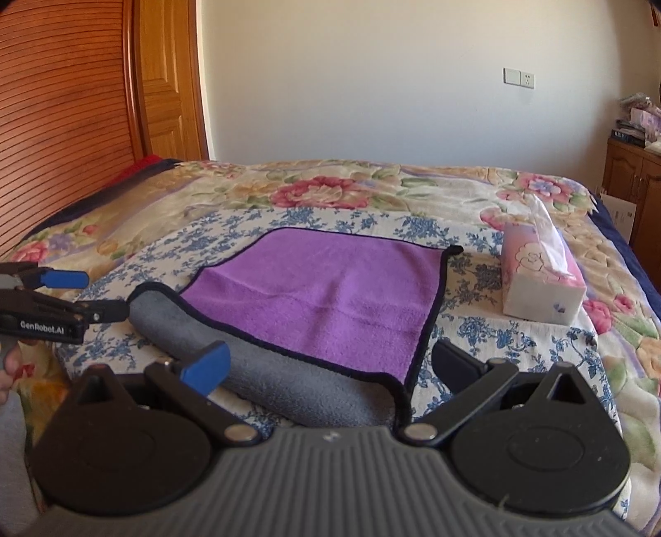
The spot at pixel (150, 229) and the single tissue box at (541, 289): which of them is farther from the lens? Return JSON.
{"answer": "spot at pixel (150, 229)"}
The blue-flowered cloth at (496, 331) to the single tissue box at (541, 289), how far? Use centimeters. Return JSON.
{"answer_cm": 6.6}
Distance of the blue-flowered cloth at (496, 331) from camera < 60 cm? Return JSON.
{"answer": true}
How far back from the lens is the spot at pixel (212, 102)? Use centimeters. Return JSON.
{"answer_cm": 174.5}
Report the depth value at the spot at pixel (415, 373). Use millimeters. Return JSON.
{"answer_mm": 234}
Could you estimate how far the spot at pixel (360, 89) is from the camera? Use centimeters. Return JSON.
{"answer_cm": 145.5}
